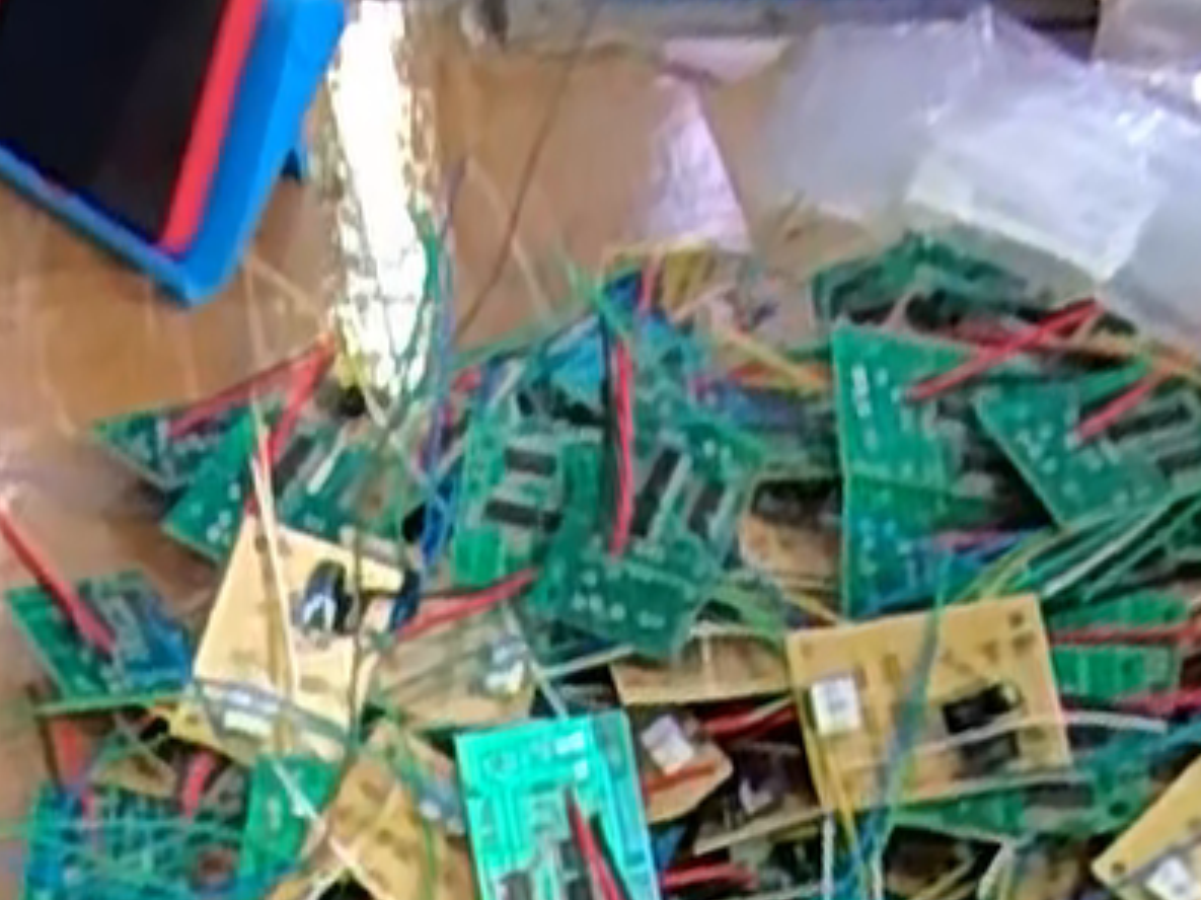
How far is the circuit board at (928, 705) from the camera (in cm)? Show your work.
Edge pixels: (802, 729), (1058, 685)
True span ~ 4.1 cm
Span in pixels = sqrt((1058 - 802)**2 + (729 - 685)**2) = 260 px
Focal length ~ 2270 px
Distance = focal length * true span / span in pixels = 2270 * 4.1 / 260 = 35.8 cm
